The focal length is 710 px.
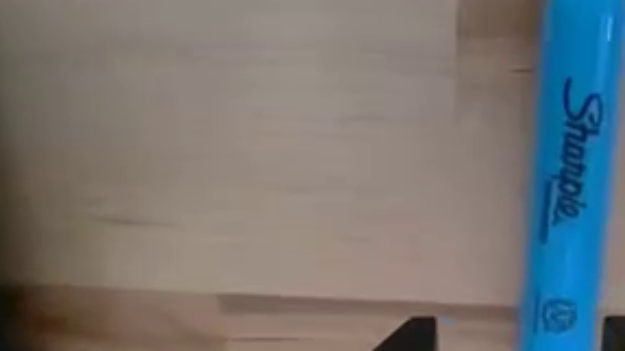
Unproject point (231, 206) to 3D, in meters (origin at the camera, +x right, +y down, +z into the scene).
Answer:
(-0.018, 0.008, 0.175)

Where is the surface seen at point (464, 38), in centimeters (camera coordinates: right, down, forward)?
(3.2, -2.9, 14.9)

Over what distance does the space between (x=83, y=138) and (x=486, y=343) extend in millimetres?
108

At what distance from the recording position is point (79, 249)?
0.189m

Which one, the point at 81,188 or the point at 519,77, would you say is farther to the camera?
the point at 81,188

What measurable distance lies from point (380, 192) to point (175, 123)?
0.161 feet

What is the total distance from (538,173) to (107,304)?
0.116 m

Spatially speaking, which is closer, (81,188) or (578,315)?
(578,315)

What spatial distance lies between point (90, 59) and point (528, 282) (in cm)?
10.9

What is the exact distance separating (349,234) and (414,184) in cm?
2.1

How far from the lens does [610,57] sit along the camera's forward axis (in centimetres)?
12.9

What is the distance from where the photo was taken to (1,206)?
190mm

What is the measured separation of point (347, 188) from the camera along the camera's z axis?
0.167 metres

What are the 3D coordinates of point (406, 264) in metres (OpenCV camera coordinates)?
(0.023, 0.022, 0.169)

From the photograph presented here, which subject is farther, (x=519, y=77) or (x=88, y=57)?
(x=88, y=57)

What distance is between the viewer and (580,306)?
145 millimetres

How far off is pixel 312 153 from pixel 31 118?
6.6 centimetres

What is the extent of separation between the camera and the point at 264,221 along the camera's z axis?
0.572ft

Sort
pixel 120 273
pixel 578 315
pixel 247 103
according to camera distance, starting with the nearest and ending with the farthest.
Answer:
pixel 578 315, pixel 247 103, pixel 120 273

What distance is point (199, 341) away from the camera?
190 mm

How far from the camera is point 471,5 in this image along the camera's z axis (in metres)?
0.147

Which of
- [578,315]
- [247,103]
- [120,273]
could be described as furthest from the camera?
[120,273]

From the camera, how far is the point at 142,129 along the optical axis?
17.4 cm
